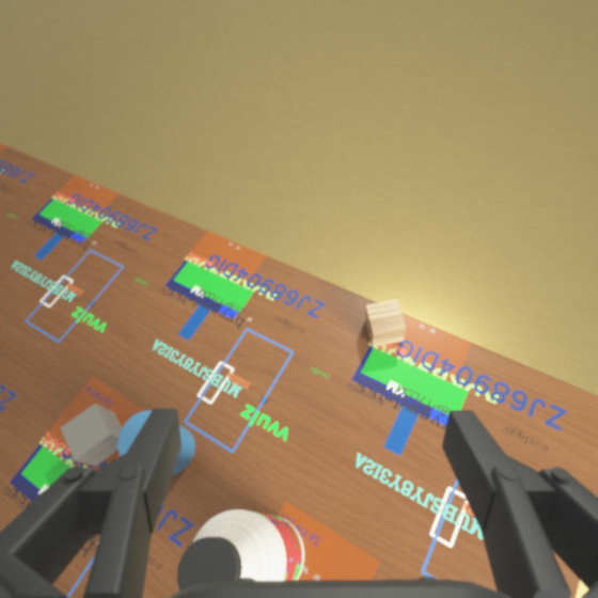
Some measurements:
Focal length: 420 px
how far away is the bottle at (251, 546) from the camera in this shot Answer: approximately 23.8cm
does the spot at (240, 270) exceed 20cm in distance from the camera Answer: yes
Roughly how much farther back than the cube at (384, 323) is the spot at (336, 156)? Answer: approximately 113.2cm
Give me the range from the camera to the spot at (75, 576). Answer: approximately 36.9cm
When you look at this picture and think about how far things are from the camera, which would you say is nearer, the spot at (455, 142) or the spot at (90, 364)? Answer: the spot at (90, 364)
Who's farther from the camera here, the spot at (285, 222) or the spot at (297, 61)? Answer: the spot at (297, 61)
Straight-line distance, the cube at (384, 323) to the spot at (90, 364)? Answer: approximately 32.5cm
